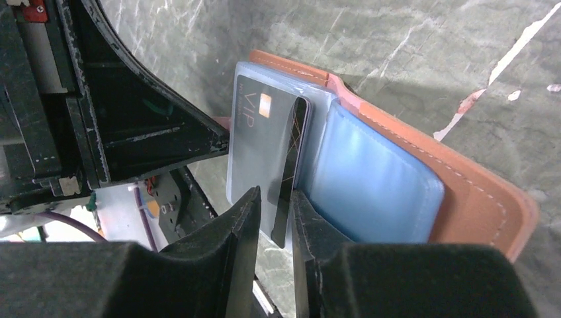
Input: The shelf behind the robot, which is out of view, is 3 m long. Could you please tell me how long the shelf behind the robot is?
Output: 3 m
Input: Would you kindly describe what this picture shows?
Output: A black gripper reaches toward a dark grey card in an open holder with light blue pockets and an orange-brown edge, lying on a worn grey surface.
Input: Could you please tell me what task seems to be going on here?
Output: Handling a card in a holder
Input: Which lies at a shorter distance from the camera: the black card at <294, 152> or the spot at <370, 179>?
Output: the spot at <370, 179>
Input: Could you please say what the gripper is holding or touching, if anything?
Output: Apparently the edge of a dark grey card
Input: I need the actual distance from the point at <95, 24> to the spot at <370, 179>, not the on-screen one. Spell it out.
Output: one hundred thirty-four millimetres
